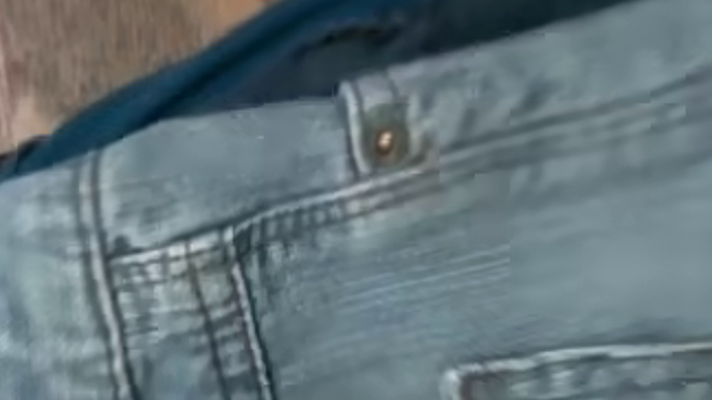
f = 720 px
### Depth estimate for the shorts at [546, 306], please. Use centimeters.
16.2 cm

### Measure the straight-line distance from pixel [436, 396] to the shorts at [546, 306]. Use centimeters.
3.2 cm

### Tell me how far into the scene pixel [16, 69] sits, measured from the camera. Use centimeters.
19.4 cm

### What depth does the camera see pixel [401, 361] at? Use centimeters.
15.9 cm

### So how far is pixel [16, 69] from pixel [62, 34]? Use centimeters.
1.6 cm

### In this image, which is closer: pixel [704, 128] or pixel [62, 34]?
pixel [704, 128]

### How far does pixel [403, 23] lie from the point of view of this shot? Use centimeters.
15.9 cm

